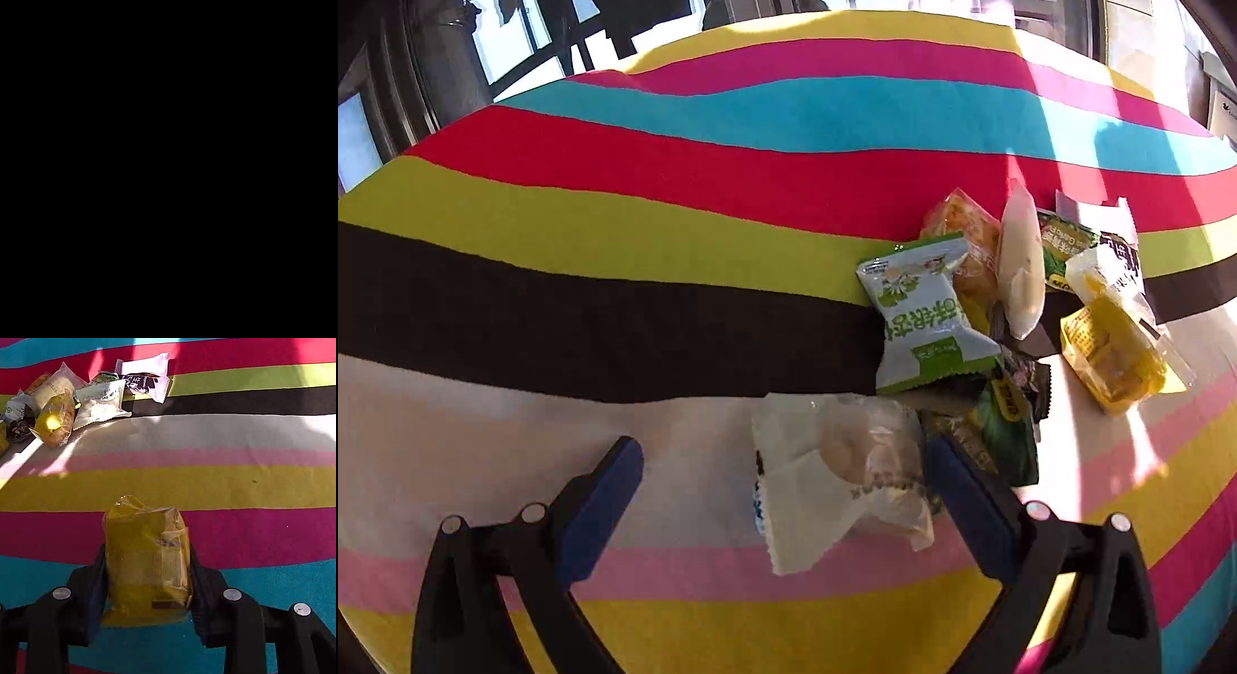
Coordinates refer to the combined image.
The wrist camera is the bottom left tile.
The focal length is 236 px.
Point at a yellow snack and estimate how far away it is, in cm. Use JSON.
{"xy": [147, 559], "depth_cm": 9.1}
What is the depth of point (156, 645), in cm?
10.6
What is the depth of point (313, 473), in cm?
16.4
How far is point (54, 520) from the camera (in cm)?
17.4
